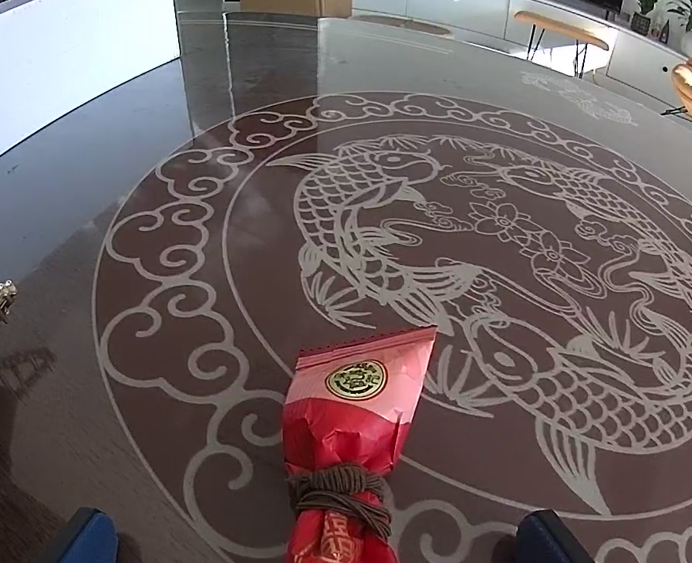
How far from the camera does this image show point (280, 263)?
6.50 inches

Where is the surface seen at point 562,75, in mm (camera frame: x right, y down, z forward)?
(215, -215, 412)

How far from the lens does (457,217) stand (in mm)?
194

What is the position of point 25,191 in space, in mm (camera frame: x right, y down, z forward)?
(-167, -57, 210)

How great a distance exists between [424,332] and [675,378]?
0.10 meters

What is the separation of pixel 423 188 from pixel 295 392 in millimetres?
129

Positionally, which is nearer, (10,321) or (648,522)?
(648,522)

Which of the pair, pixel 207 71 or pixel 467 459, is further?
pixel 207 71

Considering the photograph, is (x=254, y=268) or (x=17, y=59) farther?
(x=17, y=59)

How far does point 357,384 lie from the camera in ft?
0.37

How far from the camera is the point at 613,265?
0.18m

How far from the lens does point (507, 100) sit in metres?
0.32

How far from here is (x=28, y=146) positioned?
0.25 metres

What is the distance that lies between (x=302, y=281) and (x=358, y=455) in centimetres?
7.2

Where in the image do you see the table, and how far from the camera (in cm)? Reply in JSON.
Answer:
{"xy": [459, 103], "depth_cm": 29.9}

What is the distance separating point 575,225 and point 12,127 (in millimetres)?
348

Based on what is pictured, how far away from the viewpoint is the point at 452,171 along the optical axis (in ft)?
0.73

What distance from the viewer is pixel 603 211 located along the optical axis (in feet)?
0.70
